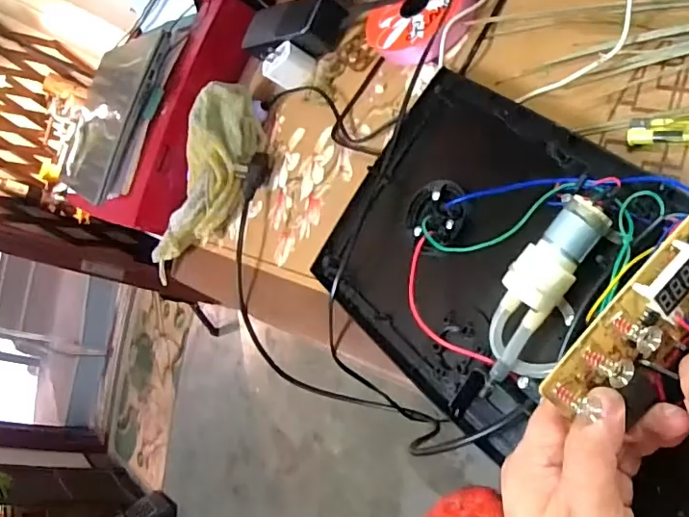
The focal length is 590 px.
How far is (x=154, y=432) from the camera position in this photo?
2.204 metres

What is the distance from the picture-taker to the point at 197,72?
703 millimetres

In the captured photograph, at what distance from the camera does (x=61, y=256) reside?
1.887m

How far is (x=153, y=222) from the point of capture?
77.4 cm

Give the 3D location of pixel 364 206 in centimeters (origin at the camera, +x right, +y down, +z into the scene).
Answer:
(1.6, -4.1, 47.4)

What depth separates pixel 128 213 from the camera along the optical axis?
70.6cm

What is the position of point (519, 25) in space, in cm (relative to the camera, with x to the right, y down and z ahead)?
(13.1, -19.4, 44.9)

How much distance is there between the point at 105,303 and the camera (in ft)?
7.889

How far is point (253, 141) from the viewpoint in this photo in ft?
2.118

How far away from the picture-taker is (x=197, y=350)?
2006 mm

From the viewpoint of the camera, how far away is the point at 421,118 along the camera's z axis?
1.505 feet
